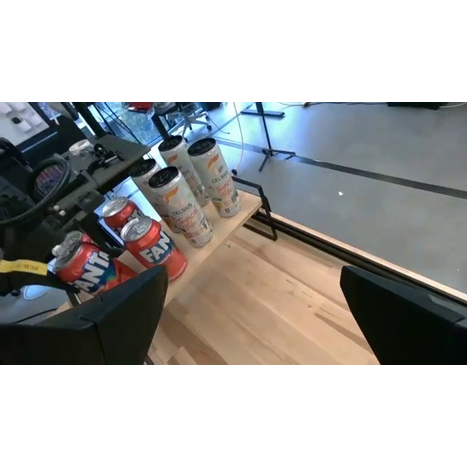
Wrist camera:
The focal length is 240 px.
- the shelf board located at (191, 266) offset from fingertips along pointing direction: 30.4 centimetres
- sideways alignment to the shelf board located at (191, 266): 9.9 centimetres left
